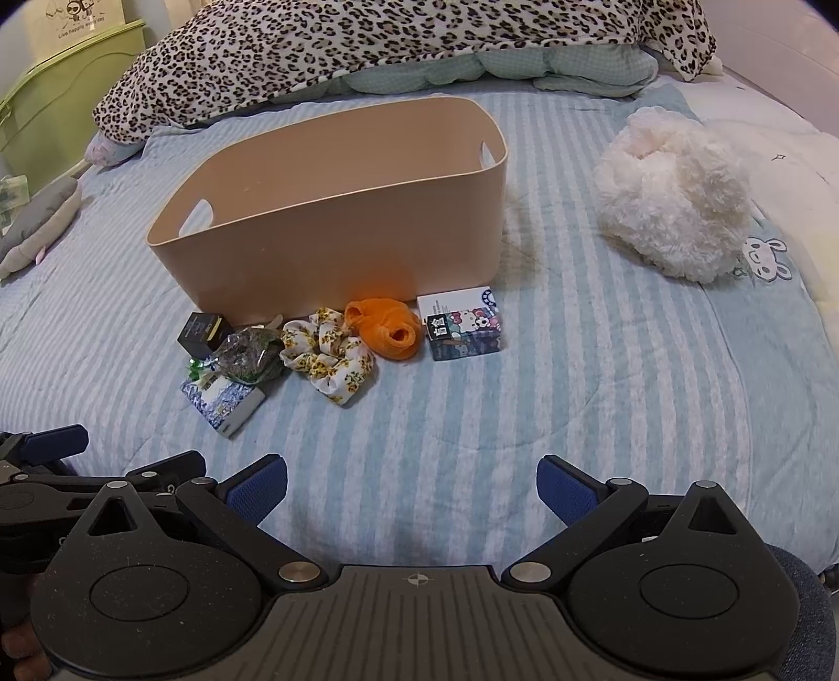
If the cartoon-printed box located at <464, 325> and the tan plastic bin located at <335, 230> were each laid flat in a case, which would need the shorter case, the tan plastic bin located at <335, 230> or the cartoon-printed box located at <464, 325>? the cartoon-printed box
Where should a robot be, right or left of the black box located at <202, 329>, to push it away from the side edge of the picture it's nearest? left
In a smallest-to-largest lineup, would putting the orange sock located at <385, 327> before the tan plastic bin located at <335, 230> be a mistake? no
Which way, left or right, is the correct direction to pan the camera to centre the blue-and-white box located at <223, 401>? left
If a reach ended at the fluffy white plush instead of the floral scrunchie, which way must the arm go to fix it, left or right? left
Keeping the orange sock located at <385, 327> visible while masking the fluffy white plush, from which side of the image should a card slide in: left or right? right
